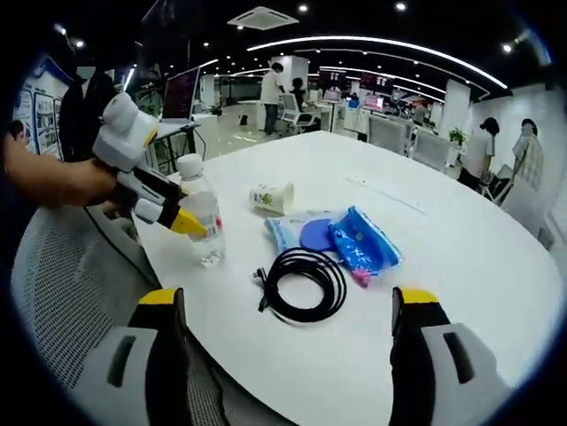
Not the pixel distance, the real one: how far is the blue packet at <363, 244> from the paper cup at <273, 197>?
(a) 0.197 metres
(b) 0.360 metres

(a)

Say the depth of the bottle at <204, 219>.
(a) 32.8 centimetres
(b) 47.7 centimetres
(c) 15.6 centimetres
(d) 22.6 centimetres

(d)

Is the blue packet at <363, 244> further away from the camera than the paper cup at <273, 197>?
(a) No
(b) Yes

(a)

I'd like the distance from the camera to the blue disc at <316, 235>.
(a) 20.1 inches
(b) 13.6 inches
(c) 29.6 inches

(b)

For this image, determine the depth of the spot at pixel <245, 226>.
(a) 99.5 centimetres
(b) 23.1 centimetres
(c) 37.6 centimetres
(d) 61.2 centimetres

(c)

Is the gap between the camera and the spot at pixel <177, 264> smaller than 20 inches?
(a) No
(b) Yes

(b)

